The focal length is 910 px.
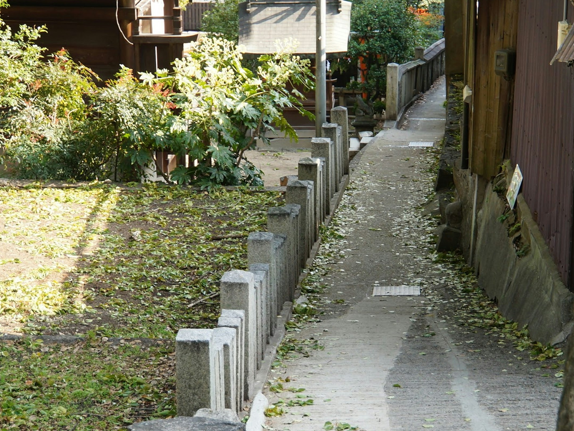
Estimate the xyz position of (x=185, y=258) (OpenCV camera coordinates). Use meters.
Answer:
(-1.01, 0.43, 9.21)

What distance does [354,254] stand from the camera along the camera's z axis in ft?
35.2

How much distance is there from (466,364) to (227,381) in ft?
7.50

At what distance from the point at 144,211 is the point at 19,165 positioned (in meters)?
2.41

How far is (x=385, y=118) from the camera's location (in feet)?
69.2

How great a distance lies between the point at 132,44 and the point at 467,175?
5325 millimetres

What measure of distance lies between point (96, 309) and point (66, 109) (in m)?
5.38

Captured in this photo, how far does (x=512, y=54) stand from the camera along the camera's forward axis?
9.46 meters

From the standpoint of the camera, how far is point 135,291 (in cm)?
823

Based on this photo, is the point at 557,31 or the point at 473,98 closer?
the point at 557,31

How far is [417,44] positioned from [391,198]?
508 inches

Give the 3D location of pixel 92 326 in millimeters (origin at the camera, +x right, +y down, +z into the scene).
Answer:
(-1512, 871, 7266)

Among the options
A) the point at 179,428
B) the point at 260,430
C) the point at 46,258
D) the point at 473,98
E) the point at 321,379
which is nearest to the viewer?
the point at 179,428

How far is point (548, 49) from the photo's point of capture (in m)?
7.81

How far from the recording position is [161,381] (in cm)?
596

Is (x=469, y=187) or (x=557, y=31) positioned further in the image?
(x=469, y=187)

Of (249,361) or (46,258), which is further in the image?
(46,258)

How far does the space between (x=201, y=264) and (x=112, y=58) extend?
5.72m

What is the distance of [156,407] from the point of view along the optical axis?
5.53 meters

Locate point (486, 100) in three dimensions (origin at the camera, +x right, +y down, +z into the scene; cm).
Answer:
(230, -133, 1032)

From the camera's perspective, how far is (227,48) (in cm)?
1272

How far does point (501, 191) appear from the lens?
9.87 m

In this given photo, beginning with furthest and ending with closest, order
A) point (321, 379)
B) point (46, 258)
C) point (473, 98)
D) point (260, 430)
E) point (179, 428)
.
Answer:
point (473, 98) → point (46, 258) → point (321, 379) → point (260, 430) → point (179, 428)
